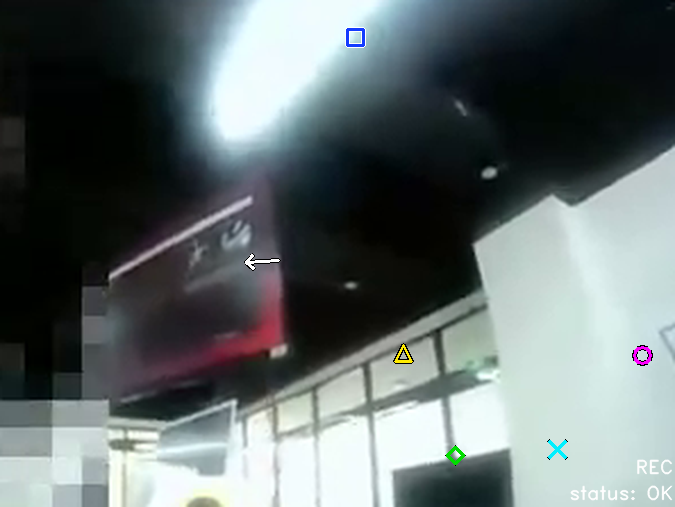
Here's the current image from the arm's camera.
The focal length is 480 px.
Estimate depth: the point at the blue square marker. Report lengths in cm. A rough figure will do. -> 209
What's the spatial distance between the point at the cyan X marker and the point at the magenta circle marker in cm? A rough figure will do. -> 74
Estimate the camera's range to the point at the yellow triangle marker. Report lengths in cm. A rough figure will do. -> 442
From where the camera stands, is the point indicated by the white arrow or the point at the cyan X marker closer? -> point indicated by the white arrow
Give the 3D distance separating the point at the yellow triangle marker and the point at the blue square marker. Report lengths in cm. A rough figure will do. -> 308
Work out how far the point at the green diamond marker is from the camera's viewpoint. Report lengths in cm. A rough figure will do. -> 366
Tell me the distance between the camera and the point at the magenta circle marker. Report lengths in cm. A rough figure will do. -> 225
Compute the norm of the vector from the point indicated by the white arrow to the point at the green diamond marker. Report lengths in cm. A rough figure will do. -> 350
